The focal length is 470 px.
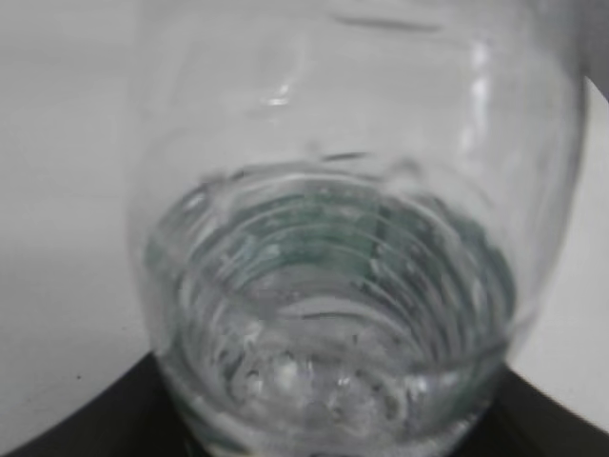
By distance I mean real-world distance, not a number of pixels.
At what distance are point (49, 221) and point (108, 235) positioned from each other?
0.026 m

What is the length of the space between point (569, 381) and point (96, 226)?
18.6 cm

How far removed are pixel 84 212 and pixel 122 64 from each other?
0.136 m

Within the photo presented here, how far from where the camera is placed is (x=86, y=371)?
14.8cm

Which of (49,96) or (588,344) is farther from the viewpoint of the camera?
(49,96)

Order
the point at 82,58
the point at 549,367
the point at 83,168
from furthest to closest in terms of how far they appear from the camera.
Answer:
the point at 82,58, the point at 83,168, the point at 549,367

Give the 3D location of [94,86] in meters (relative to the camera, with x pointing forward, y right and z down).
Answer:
(0.275, -0.122, -0.074)

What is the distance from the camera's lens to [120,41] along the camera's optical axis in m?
0.319

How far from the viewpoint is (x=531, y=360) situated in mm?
164

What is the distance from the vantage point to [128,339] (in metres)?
0.157

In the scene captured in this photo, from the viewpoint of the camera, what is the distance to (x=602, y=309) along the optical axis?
0.589ft

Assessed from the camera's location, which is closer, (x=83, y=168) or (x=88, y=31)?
(x=83, y=168)

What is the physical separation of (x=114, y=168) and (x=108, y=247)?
2.01 inches

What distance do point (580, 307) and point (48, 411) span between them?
0.614ft

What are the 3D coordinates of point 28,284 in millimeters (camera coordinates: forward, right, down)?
(172, -100, 26)

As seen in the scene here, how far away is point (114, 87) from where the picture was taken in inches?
10.91

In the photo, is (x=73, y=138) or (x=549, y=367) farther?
(x=73, y=138)

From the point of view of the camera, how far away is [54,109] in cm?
25.6

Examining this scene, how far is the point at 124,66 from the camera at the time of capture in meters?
0.295

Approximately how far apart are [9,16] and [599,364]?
41.2cm

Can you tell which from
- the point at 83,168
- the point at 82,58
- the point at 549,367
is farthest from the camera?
the point at 82,58

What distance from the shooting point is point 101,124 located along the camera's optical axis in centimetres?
24.9

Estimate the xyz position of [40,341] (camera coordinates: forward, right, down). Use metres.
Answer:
(0.155, -0.087, 0.042)
